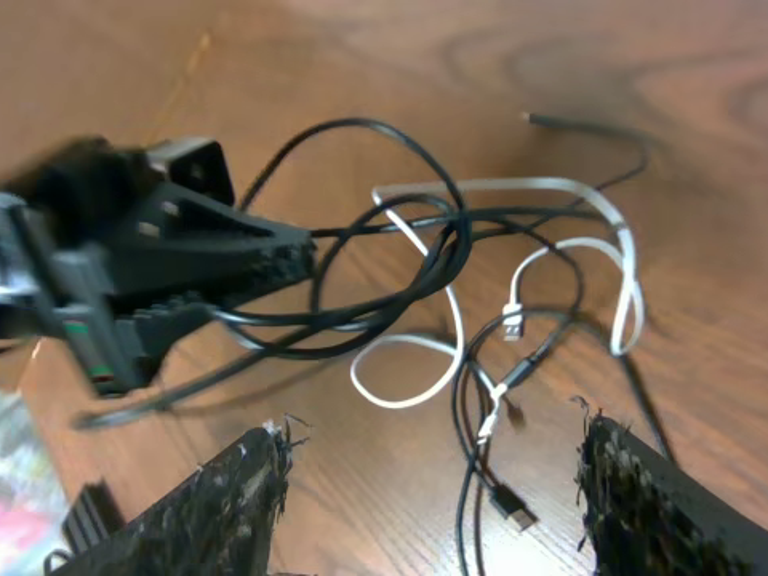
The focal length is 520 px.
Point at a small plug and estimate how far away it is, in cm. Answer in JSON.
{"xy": [508, 503], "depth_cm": 36.3}
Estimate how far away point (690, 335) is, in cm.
33.4
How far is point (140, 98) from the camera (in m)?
0.839
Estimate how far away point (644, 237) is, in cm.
36.9
